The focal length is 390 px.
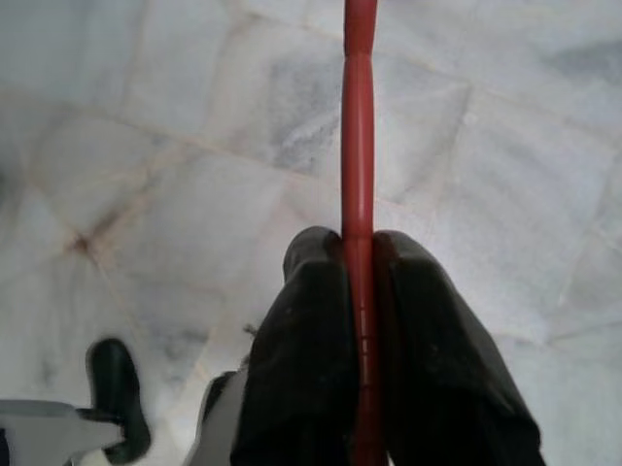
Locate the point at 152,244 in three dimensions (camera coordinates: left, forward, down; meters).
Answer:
(0.255, 0.627, 0.026)

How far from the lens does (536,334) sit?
0.632 metres

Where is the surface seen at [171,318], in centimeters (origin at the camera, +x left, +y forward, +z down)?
(22.3, 62.2, 14.5)

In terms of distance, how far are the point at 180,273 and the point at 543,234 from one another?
0.600 m

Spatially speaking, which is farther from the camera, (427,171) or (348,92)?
(427,171)

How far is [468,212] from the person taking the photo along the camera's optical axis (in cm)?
64.5

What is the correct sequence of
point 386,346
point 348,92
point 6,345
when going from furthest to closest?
1. point 6,345
2. point 348,92
3. point 386,346

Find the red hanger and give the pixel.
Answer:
(357, 195)

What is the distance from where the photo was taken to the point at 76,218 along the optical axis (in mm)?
625

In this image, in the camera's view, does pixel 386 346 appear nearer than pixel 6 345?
Yes

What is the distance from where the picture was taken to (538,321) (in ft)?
2.081

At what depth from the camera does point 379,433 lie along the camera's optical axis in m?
0.070

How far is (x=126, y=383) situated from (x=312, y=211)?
36.1 centimetres

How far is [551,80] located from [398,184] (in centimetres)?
33.7

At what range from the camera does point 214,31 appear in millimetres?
658

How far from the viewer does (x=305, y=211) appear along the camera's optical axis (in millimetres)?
637

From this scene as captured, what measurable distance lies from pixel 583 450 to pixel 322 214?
562 mm

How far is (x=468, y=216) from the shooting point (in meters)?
0.644
